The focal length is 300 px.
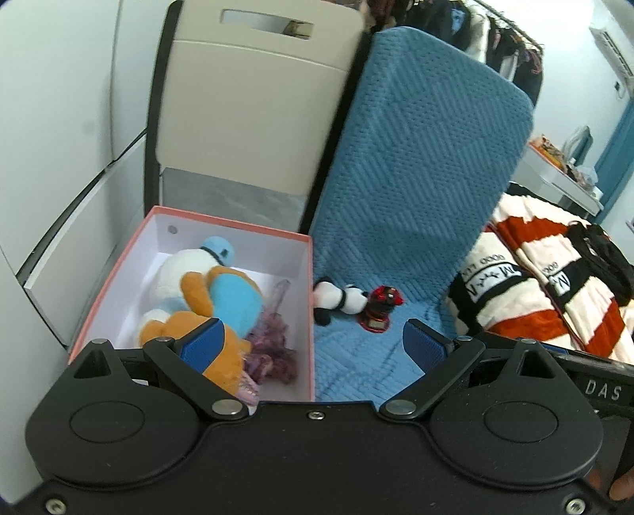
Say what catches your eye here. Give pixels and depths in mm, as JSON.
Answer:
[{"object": "pink box", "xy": [306, 317], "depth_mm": 446}, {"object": "duck plush", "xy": [205, 288], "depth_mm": 358}, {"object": "blue-cushioned seat", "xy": [357, 356], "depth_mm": 533}]

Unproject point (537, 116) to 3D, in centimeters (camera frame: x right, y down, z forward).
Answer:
(205.8, -116.3, 201.4)

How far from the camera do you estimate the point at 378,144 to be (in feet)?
1.563

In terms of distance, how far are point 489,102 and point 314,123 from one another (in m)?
0.331

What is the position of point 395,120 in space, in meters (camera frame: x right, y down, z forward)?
(0.130, -0.201, 0.456)

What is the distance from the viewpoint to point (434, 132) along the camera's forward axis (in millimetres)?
470

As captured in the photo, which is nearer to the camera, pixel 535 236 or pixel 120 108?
pixel 120 108

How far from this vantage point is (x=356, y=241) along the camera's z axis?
58.6 cm

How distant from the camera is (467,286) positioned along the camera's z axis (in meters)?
0.642

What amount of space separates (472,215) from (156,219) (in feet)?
2.138

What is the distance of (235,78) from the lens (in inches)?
16.65

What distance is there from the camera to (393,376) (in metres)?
0.510

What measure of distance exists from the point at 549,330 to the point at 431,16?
153.1 cm

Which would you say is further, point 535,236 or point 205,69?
point 535,236

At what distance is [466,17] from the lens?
112.5 cm

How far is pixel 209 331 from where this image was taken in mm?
112

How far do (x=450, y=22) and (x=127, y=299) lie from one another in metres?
1.784
